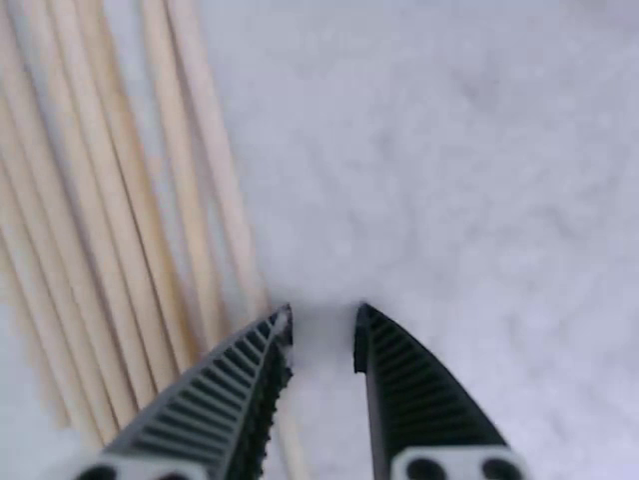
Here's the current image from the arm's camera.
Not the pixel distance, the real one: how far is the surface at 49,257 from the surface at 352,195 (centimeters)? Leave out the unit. 9.6
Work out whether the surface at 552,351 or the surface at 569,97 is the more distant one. surface at 552,351
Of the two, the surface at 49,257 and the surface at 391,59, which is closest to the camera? surface at 391,59
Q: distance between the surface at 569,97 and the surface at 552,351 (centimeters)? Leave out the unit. 7.9
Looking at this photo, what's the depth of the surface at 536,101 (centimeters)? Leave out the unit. 11.7
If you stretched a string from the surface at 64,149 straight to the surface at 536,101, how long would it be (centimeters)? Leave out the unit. 12.8
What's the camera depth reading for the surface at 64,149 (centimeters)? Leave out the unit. 12.9
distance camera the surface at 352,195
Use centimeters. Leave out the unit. 12.9
